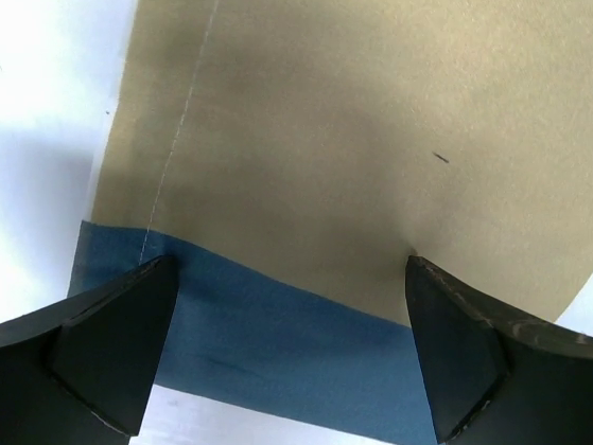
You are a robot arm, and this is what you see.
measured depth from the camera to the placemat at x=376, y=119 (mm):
128
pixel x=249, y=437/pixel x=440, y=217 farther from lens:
pixel x=249, y=437
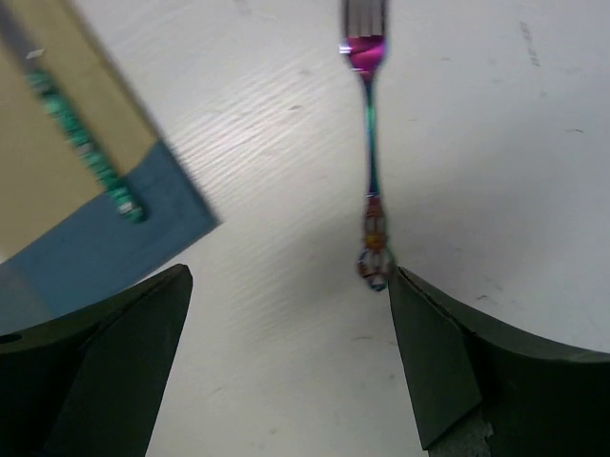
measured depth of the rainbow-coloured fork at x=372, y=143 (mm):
232
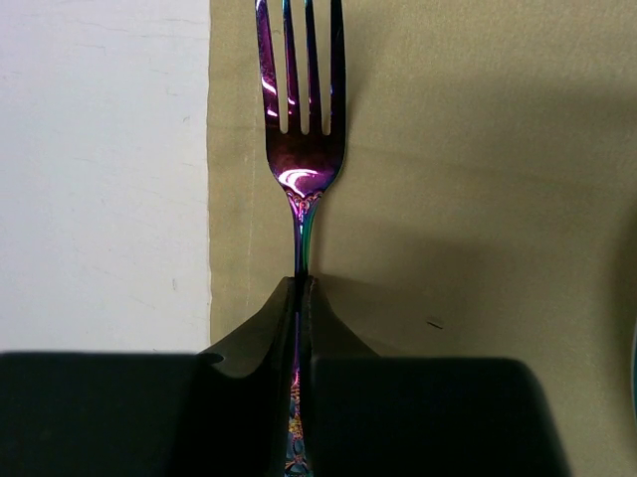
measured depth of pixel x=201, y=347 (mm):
201
